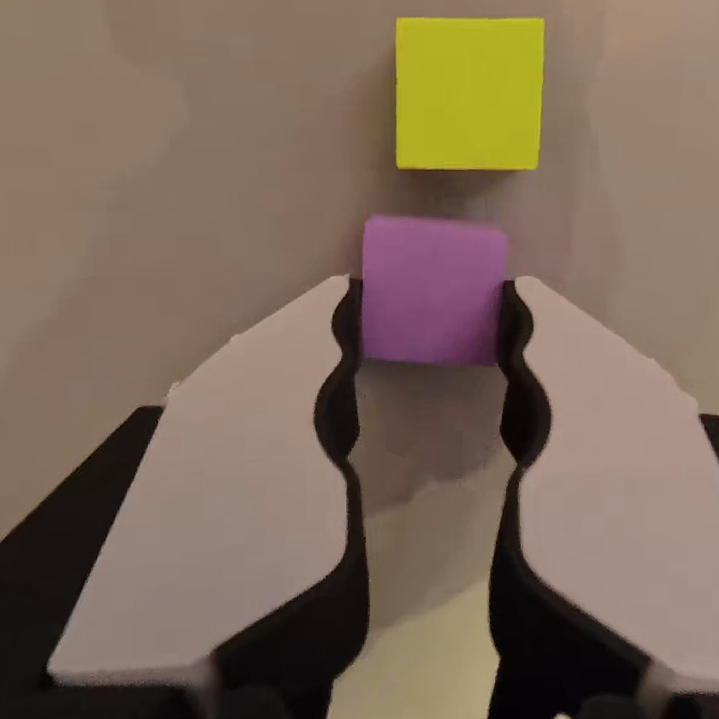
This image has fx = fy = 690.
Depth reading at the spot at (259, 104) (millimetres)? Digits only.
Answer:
146
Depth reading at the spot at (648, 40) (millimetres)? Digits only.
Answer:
134
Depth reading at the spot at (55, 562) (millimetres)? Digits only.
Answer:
76
